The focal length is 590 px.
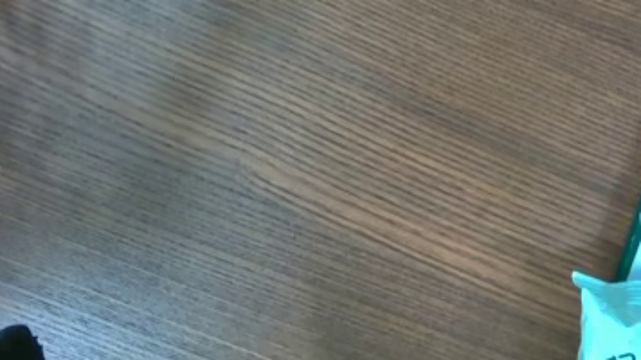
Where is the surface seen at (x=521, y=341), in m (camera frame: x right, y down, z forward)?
(0.074, 0.059, 0.213)

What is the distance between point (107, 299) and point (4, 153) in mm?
67

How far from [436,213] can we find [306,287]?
55mm

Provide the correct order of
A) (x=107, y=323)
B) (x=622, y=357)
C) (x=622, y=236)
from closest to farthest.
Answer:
(x=622, y=357)
(x=622, y=236)
(x=107, y=323)

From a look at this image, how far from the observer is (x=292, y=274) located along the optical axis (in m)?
0.22

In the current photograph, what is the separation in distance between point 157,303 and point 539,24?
17.4 cm

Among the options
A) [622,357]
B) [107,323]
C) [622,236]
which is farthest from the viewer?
[107,323]

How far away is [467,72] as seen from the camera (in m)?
0.21

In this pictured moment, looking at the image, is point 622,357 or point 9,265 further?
point 9,265

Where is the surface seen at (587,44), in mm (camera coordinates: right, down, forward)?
(96, -49, 203)

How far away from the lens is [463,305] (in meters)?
0.21

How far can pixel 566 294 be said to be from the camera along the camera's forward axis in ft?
0.69

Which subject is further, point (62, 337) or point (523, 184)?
point (62, 337)

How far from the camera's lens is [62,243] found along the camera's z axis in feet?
0.74

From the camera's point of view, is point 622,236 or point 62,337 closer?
point 622,236

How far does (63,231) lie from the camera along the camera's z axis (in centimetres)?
22.6

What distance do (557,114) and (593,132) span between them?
14mm

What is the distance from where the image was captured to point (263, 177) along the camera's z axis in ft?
0.71

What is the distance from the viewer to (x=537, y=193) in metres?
0.21

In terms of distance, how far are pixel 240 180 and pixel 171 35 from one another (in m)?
0.06

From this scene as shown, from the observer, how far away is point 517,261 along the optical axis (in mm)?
211

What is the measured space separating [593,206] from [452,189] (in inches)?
2.01

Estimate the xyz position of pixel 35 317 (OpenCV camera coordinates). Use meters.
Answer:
(-0.108, 0.052, 0.229)
